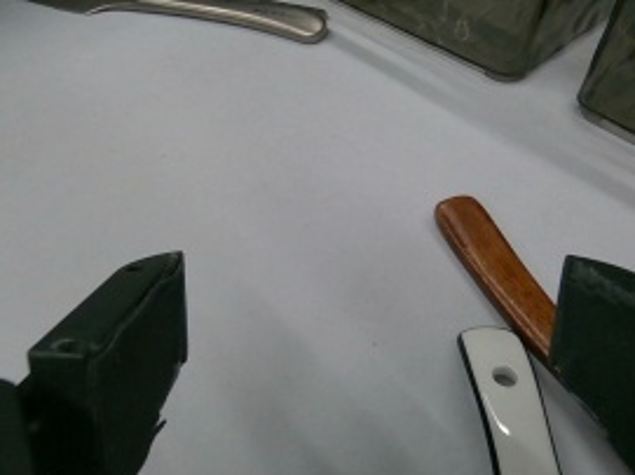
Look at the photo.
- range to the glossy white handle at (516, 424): 117 millimetres
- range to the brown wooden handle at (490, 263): 154 millimetres
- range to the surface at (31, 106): 232 millimetres
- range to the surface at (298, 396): 136 millimetres
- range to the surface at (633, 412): 74 millimetres
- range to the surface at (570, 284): 90 millimetres
